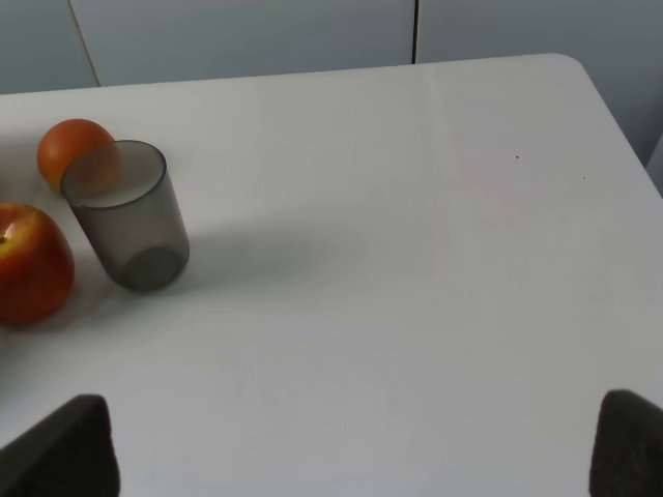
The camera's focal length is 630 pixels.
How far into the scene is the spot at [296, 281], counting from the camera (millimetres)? Estimated at 481 millimetres.
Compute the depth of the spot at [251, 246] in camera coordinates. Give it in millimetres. Its depth is about 508 millimetres.
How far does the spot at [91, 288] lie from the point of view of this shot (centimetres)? That's 48.0 centimetres.
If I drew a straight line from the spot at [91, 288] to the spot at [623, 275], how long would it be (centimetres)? roughly 40.0 centimetres
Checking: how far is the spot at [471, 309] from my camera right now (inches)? Around 18.0 inches.
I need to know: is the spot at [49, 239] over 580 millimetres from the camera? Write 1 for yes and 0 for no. 0
